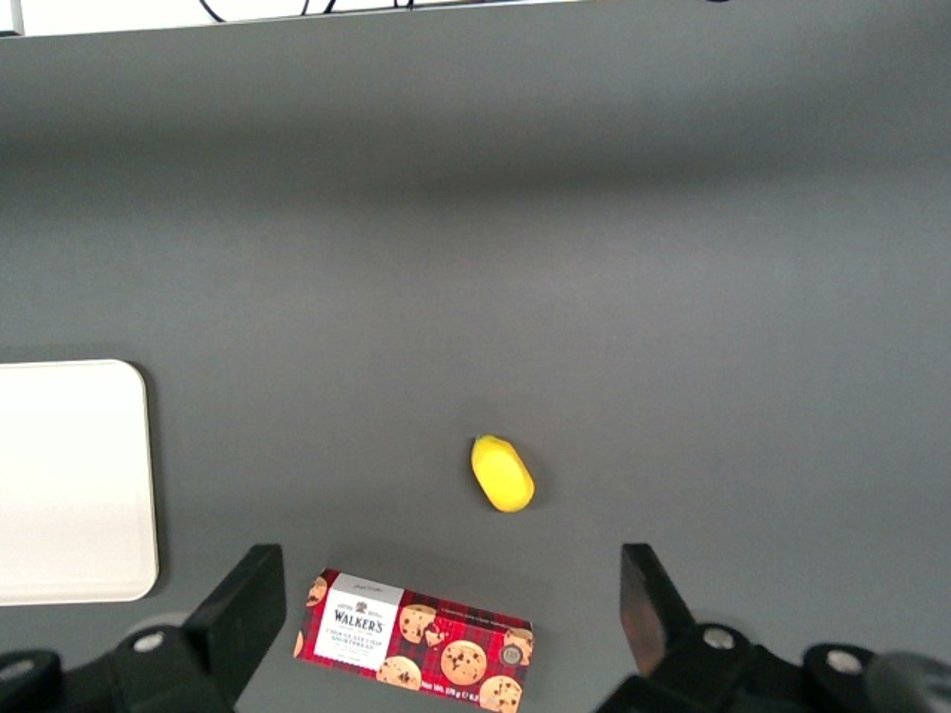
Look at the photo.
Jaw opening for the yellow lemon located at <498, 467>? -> The yellow lemon located at <498, 467> measures 45 millimeters across.
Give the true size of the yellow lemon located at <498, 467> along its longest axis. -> In real life, the yellow lemon located at <498, 467> is about 78 millimeters long.
